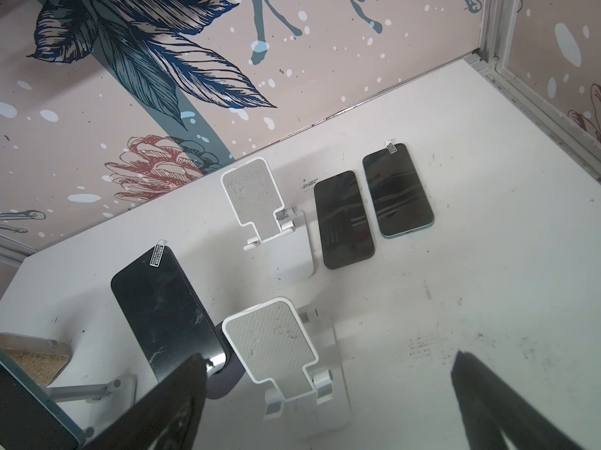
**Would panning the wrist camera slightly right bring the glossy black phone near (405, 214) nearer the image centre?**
Yes.

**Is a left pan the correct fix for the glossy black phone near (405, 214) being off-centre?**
No.

